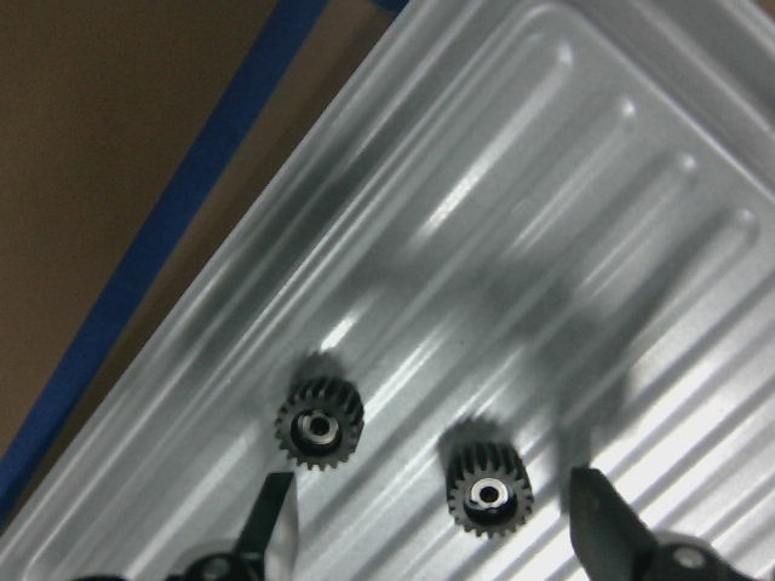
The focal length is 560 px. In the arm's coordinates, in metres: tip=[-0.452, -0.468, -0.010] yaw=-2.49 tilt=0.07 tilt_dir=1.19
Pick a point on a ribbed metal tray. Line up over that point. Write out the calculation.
Ribbed metal tray: pixel (517, 229)
Going straight down, the gripper lands at: (431, 493)
Gap right in the picture ≈ 0.022 m
Gap up in the picture ≈ 0.075 m
Picture right, in the arm's axes = (cos(yaw), sin(yaw)) = (cos(-2.49), sin(-2.49)) = (-0.795, -0.606)
Picture up, in the arm's axes = (-sin(yaw), cos(yaw)) = (0.606, -0.795)
Move = gap right · picture right + gap up · picture up = 0.022 · (-0.795, -0.606) + 0.075 · (0.606, -0.795) = (0.028, -0.073) m
Target = tip + move = (-0.452, -0.468) + (0.028, -0.073) = (-0.424, -0.541) m
Length of the move = √(0.028² + (-0.073)²) = 0.078 m
Lined up before moving (within 0.02 m)? 0.078 ≥ 0.02, so no
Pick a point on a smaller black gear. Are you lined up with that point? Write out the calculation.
Smaller black gear: pixel (319, 423)
Going straight down, the gripper lands at: (431, 493)
Gap right in the picture ≈ -0.029 m
Gap up in the picture ≈ 0.026 m
Picture right, in the arm's axes = (cos(yaw), sin(yaw)) = (cos(-2.49), sin(-2.49)) = (-0.795, -0.606)
Picture up, in the arm's axes = (-sin(yaw), cos(yaw)) = (0.606, -0.795)
Move = gap right · picture right + gap up · picture up = -0.029 · (-0.795, -0.606) + 0.026 · (0.606, -0.795) = (0.039, -0.003) m
Target = tip + move = (-0.452, -0.468) + (0.039, -0.003) = (-0.413, -0.471) m
Length of the move = √(0.039² + (-0.003)²) = 0.039 m
Lined up (within 0.02 m)? 0.039 ≥ 0.02, so no
